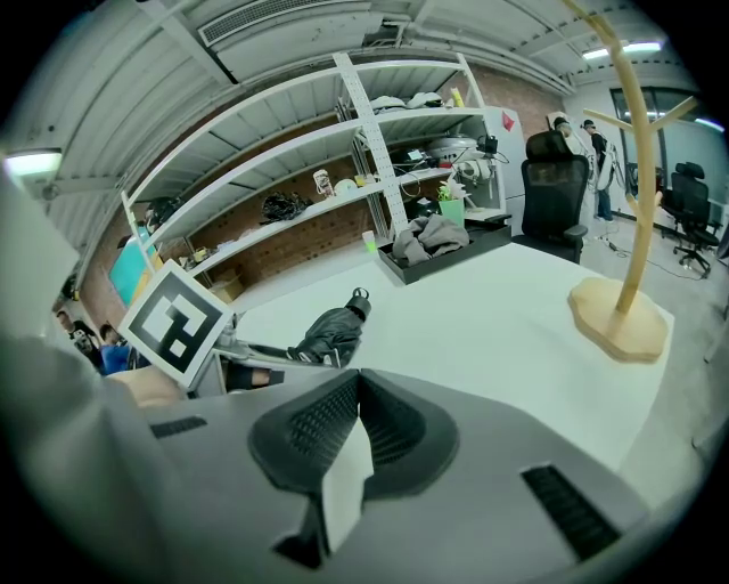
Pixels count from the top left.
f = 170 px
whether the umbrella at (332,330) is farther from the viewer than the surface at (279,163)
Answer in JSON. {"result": false}
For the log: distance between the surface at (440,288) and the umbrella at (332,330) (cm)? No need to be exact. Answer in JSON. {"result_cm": 20}
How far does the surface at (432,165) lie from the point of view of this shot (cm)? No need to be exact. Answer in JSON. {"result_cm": 96}
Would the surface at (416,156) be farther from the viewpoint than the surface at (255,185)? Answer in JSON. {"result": false}
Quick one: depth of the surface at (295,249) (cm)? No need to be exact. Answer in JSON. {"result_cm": 166}
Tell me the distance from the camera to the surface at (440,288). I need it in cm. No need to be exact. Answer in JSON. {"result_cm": 30}
